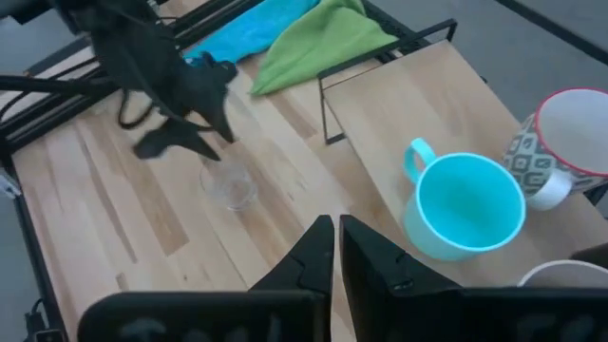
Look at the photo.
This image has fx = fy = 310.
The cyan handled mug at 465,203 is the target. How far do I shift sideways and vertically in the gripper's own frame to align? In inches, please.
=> The in-plane displacement from the gripper axis to the cyan handled mug at 465,203 amounts to 5.9 in to the right and 3.2 in down.
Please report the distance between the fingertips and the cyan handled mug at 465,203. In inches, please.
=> Something like 9.8 in.
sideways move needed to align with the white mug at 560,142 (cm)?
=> Roughly 20.4 cm to the right for the white mug at 560,142.
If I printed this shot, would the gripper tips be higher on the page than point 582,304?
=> Yes.
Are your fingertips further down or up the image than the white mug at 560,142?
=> In the image, the fingertips appear further down.
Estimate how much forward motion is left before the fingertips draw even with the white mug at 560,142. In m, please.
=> Something like 0.154 m.
